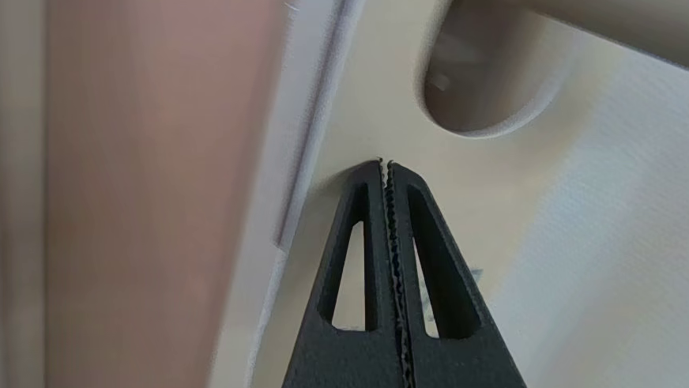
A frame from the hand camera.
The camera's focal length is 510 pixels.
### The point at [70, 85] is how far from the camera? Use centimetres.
47.5 cm

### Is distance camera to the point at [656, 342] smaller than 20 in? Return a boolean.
true

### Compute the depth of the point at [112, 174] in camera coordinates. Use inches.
18.2 in

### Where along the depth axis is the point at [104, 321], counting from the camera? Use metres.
0.541 m

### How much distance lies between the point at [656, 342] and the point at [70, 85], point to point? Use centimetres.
49.7 cm

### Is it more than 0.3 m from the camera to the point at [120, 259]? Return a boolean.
true

